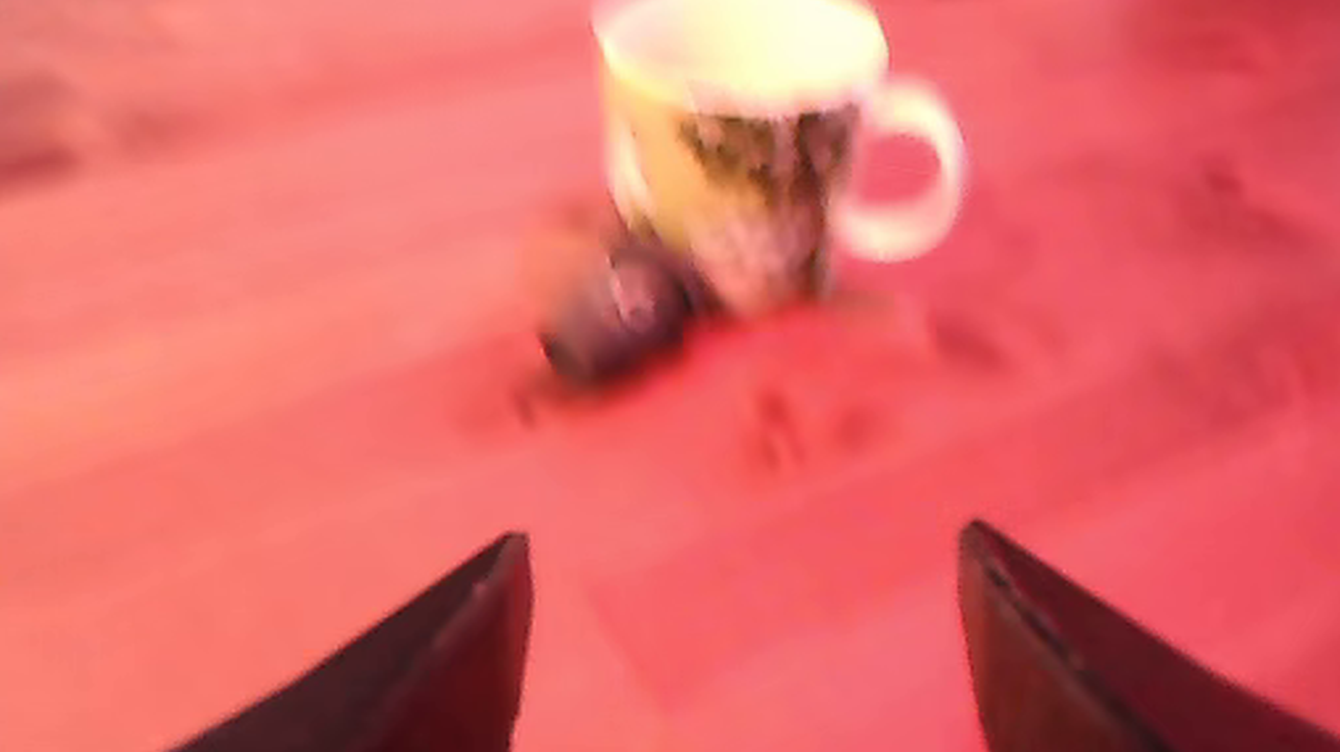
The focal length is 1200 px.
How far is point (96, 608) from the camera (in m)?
0.28
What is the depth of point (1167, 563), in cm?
29.5
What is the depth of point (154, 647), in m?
0.27
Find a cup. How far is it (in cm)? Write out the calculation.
Position in the image: (745, 67)
Edges: (608, 175), (893, 79)
Size in the image = √((893 - 608)² + (175 - 79)²) = 301 px
Real size ≈ 8.8 cm
Distance = focal length · real size / size in the image = 1200 · 8.8 / 301 = 35.1 cm
